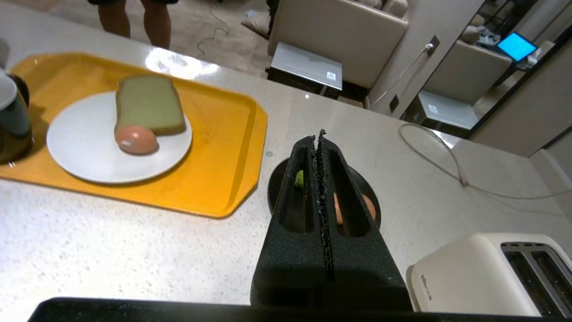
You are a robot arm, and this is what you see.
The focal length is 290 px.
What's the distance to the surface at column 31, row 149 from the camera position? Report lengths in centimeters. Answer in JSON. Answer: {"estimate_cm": 42.4}
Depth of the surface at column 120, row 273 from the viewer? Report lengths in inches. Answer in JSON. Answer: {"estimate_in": 14.1}
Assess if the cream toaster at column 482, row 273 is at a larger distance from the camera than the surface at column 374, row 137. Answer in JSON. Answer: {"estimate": false}
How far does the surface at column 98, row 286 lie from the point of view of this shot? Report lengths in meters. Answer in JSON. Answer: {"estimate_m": 0.343}
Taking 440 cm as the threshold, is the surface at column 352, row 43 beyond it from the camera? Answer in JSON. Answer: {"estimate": false}
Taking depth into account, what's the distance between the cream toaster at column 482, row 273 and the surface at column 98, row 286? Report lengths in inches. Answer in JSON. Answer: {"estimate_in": 18.0}
